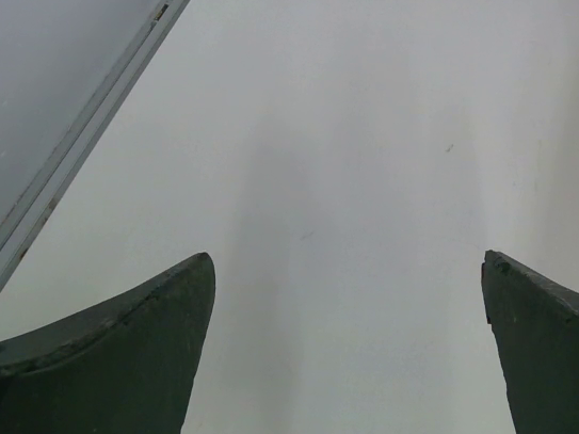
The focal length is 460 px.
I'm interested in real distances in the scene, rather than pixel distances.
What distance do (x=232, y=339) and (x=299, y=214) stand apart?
8.4 centimetres

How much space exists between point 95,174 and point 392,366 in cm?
22.7

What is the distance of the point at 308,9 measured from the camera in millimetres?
406

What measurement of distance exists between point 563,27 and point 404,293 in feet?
0.960

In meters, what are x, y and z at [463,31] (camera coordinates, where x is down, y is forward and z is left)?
(-0.159, 0.371, -0.148)

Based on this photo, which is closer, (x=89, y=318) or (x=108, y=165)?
(x=89, y=318)

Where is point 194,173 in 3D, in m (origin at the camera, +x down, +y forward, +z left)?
(-0.029, 0.314, 0.061)

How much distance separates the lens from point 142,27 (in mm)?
454

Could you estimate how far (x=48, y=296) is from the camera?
0.275m

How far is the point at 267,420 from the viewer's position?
0.224 metres

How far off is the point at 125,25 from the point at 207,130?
0.593ft

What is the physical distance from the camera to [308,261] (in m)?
0.268

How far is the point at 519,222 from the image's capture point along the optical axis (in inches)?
10.47

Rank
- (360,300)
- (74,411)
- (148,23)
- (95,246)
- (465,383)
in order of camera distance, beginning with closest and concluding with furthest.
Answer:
(74,411), (465,383), (360,300), (95,246), (148,23)

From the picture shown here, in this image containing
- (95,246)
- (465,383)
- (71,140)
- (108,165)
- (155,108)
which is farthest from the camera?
(71,140)

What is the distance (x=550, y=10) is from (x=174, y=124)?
339mm

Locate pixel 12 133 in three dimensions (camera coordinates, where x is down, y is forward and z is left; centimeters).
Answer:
(-5.8, 34.6, 19.1)

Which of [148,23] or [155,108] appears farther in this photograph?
[148,23]

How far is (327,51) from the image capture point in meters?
0.372

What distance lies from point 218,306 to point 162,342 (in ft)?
0.488

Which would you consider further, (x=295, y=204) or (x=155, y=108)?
(x=155, y=108)

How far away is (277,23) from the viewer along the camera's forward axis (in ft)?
1.303

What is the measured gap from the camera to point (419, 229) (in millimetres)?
271
